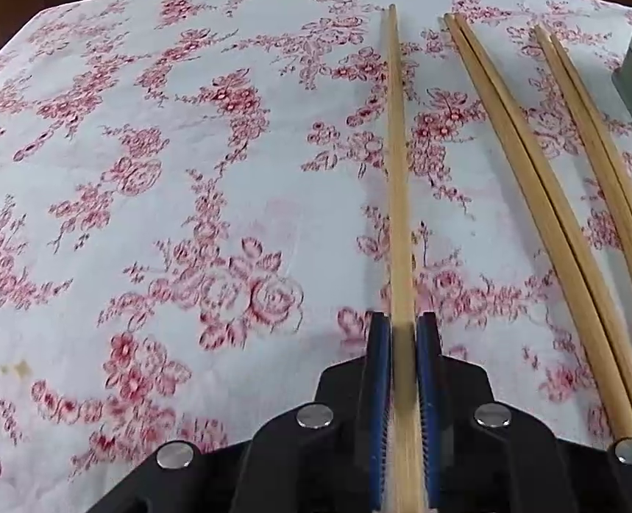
(1) How far away from the viewer does the floral table seen at (111,193) sit, in centimetres? Leave out the unit.
Solution: 17.1
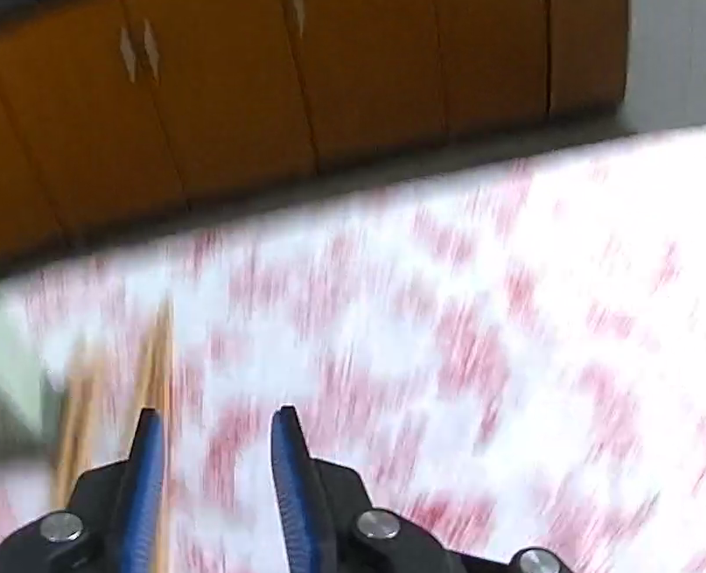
(2) How far away from the viewer does the surface at (233,98) sit, in centimetres? Leave out the unit.
Solution: 128.4
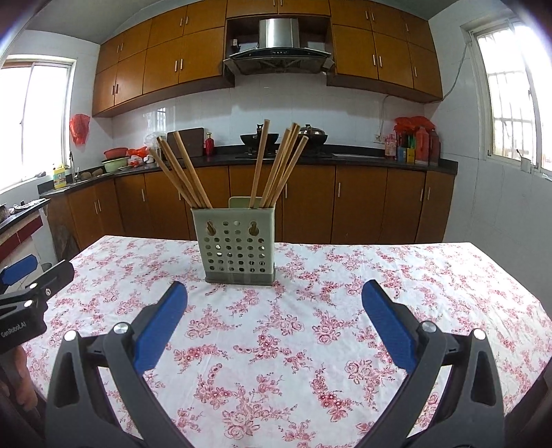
(3) How far away from the viewer does the surface at (357,164) sit, in centimetres? Leave out the unit.
Solution: 136.1
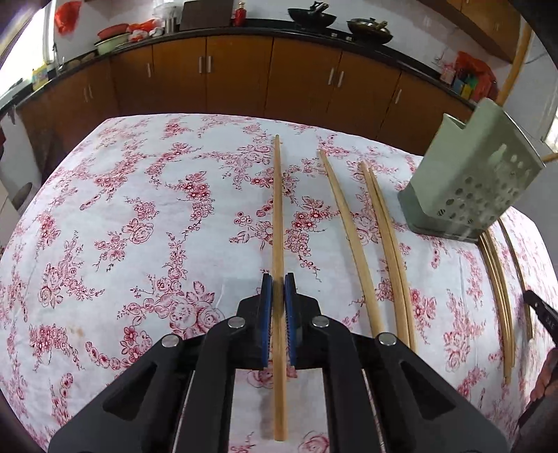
(4) How far away from the viewer does the surface at (359,228) sit, in centimetres? Leave out the unit.
Solution: 16.6
